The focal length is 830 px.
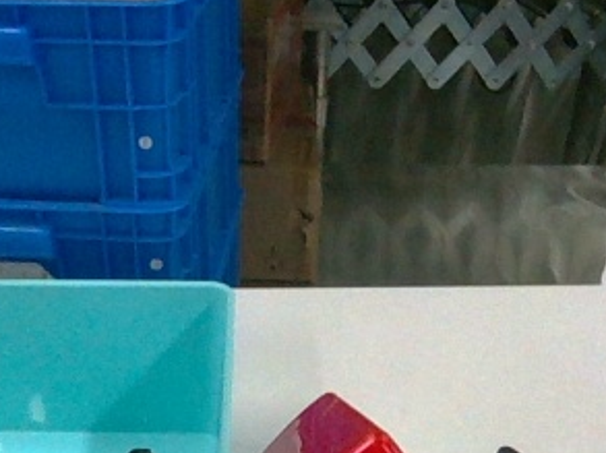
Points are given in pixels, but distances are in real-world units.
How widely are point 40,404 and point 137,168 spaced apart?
239 mm

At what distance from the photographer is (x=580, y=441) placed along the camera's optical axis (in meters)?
0.515

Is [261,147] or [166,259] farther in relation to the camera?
[261,147]

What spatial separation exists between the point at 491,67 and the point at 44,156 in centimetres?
110.3

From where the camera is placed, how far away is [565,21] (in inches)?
62.04

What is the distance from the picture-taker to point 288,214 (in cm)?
113.2

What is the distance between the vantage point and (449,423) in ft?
1.704

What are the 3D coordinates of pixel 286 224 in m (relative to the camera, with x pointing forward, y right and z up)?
(1.137, -0.024, 0.001)

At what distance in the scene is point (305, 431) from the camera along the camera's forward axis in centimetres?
10.0

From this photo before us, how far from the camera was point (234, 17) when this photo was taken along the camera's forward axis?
909mm

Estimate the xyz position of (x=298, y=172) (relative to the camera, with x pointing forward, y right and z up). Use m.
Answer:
(1.114, -0.008, 0.069)

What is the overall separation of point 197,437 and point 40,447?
91mm

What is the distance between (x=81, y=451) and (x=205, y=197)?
0.351 metres

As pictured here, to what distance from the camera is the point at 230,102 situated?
92.1 centimetres

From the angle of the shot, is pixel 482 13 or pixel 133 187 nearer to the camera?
pixel 133 187

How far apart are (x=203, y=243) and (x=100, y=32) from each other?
0.247 m

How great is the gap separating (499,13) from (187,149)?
1.025 meters

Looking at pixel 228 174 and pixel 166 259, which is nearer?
pixel 166 259

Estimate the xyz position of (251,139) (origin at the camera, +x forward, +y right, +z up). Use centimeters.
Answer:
(107.9, -6.8, 10.9)

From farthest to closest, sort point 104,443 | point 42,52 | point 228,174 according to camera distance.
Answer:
point 228,174
point 42,52
point 104,443

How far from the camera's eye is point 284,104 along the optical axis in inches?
47.09

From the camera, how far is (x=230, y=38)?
2.951 feet

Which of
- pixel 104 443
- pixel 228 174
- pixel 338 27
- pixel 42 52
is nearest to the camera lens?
pixel 104 443
